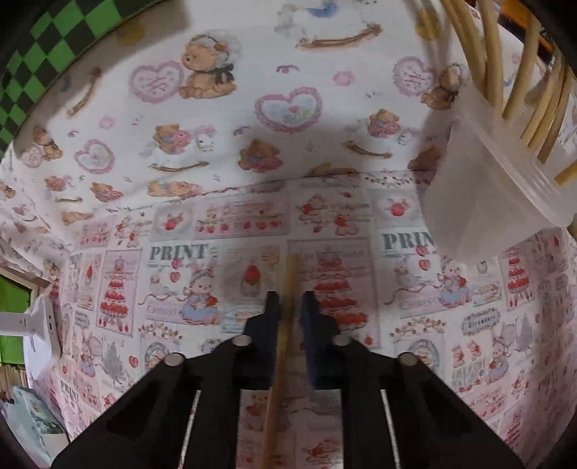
the single wooden chopstick at (290,274) camera range ... 13.8 cm
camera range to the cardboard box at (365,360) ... Not in this picture
